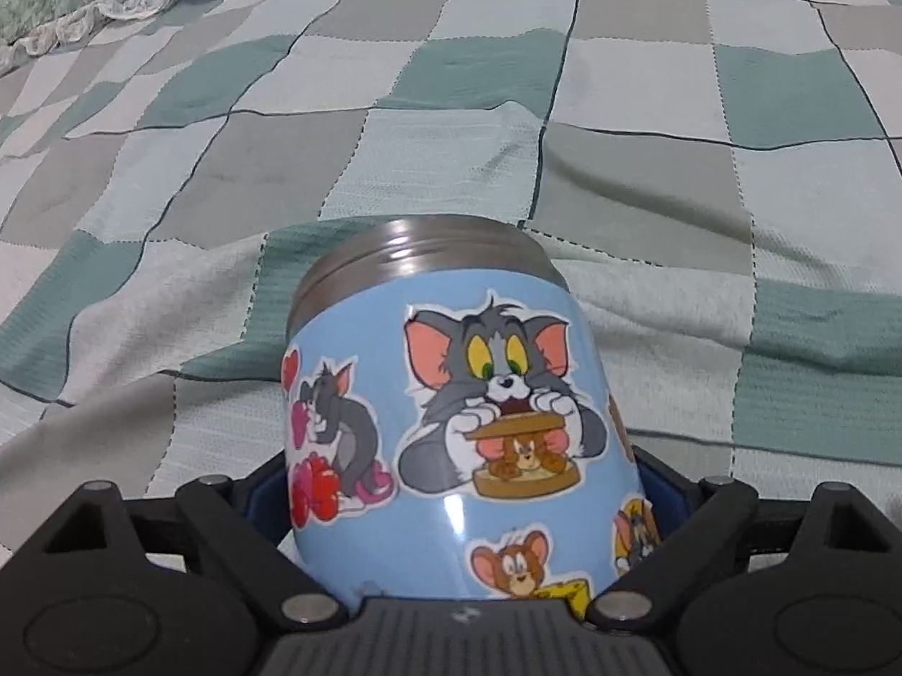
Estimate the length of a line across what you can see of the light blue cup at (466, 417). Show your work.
True size ≈ 6.8 cm
Endpoints: (287, 430), (615, 408)
Size in pixels = √((615 - 287)² + (430 - 408)²) = 329 px
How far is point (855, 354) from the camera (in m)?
0.157
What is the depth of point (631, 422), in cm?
16.7
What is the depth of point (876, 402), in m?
0.150
